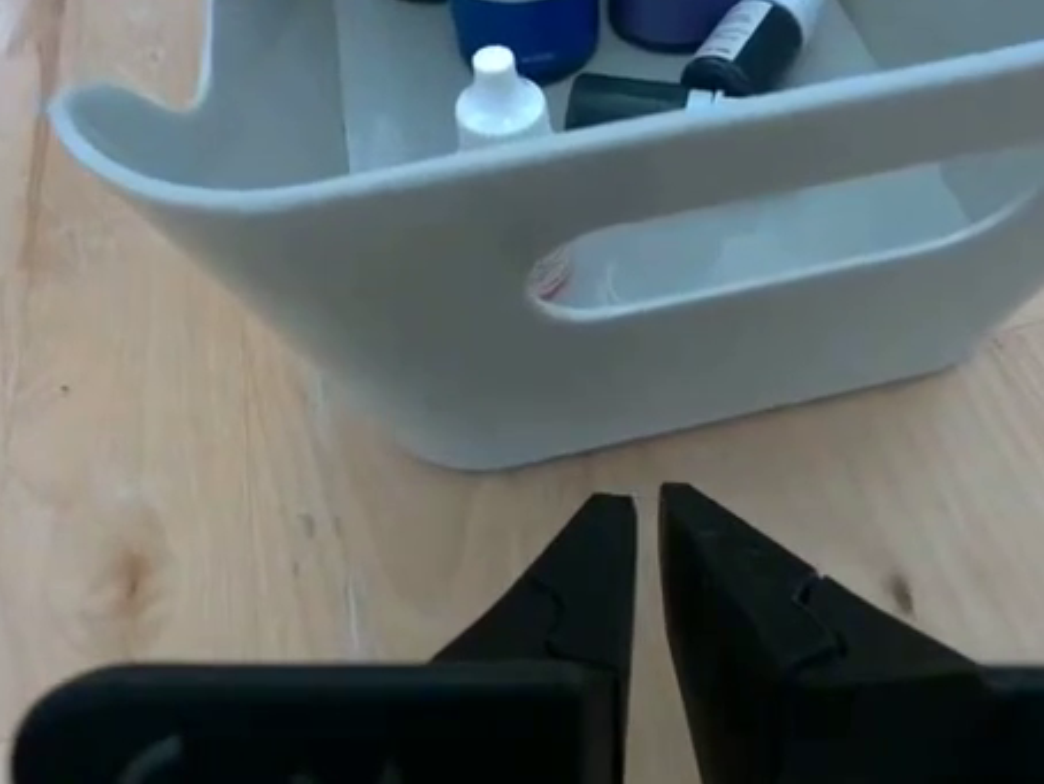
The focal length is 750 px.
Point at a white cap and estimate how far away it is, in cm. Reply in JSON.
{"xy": [502, 106], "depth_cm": 11.5}
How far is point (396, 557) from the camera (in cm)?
13.0
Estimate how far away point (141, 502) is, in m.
0.137
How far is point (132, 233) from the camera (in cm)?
16.6
